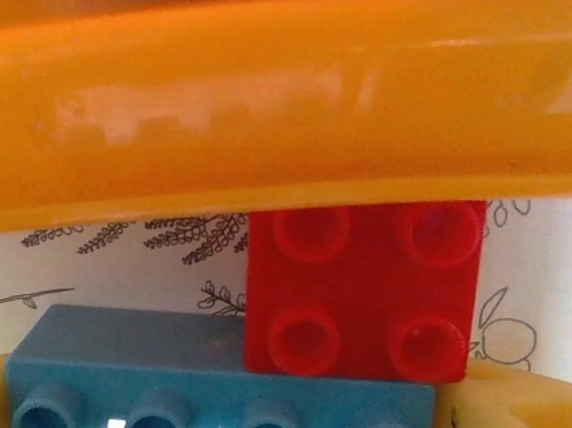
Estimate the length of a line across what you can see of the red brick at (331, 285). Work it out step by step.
Real size: about 3.1 cm
Opposite edges: (248, 281), (475, 293)
Size in the image = sqrt((475 - 248)^2 + (293 - 281)^2) = 227 px
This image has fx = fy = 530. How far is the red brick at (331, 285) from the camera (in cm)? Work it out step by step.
Depth = focal length * real size / size in the image = 530 * 3.1 / 227 = 7.2 cm
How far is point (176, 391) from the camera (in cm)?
7.6
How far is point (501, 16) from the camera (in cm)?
4.2
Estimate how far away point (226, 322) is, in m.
0.090
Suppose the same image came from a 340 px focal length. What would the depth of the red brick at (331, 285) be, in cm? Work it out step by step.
Depth = focal length * real size / size in the image = 340 * 3.1 / 227 = 4.6 cm
